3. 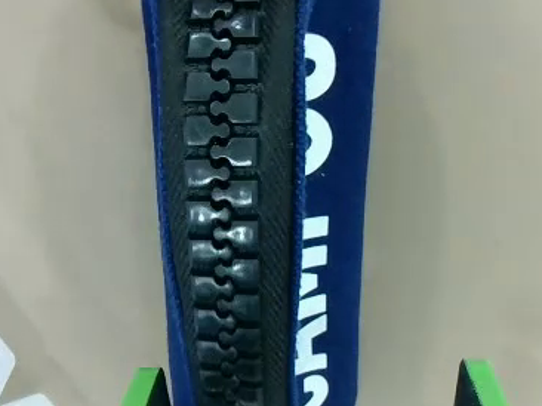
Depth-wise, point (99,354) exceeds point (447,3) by 7.7 centimetres.
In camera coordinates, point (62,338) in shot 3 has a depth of 23.9 centimetres.
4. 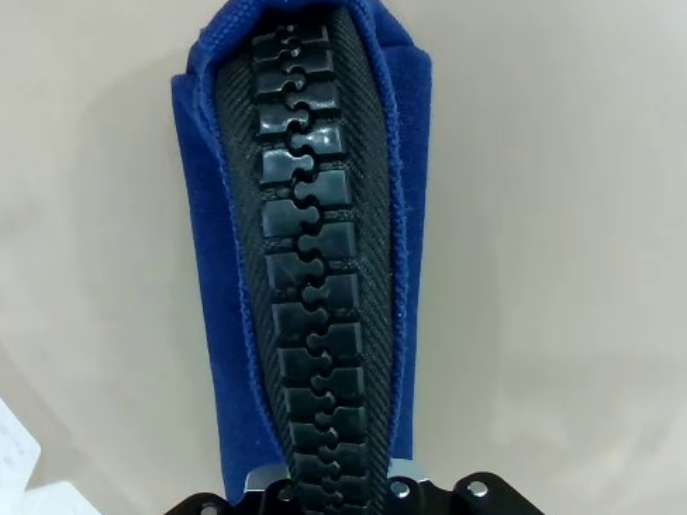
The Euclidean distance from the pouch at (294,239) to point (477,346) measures 13.5 centimetres.
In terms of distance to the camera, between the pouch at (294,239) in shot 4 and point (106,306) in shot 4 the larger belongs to point (106,306) in shot 4.
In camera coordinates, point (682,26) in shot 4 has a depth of 13.8 centimetres.
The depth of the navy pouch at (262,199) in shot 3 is 9.9 centimetres.
